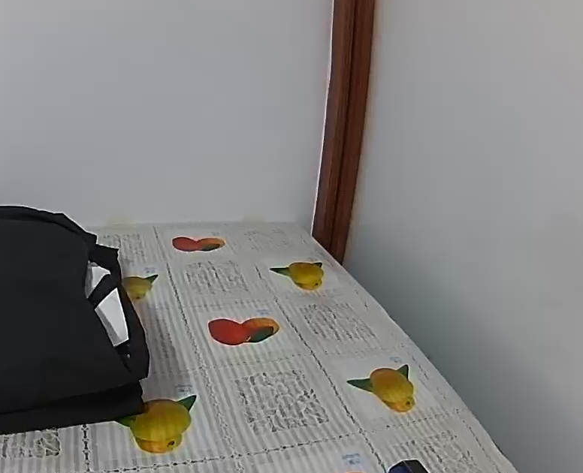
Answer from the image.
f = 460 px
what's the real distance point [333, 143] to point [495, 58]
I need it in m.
approximately 0.369 m
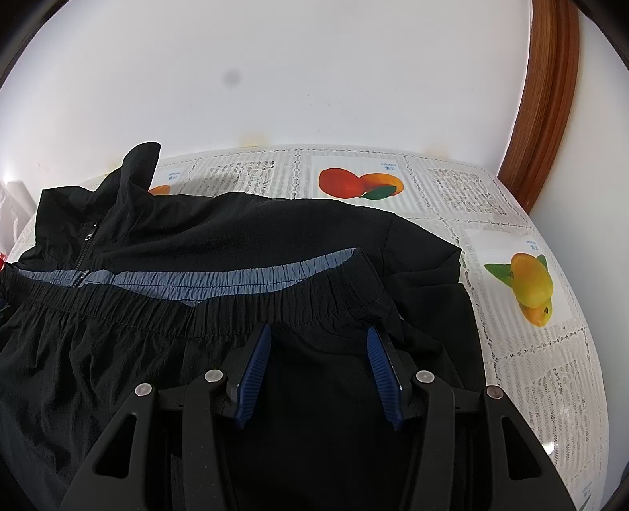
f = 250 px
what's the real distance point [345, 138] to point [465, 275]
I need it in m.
approximately 0.207 m
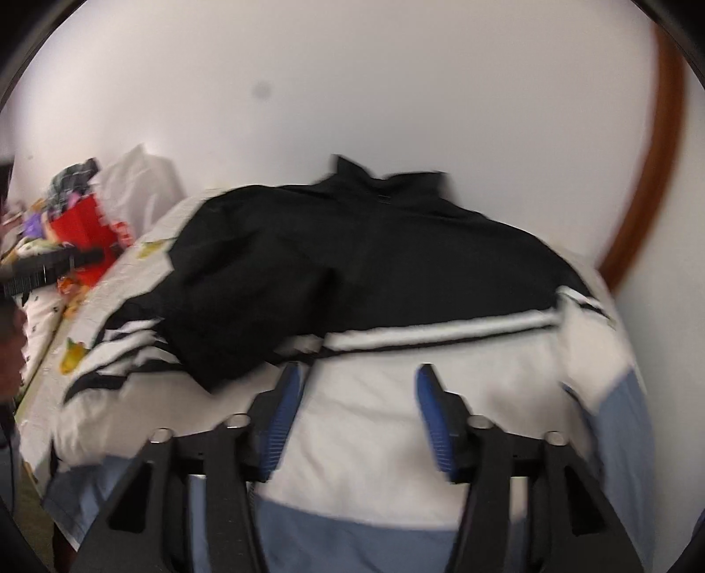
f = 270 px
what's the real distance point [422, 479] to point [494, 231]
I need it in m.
approximately 0.386 m
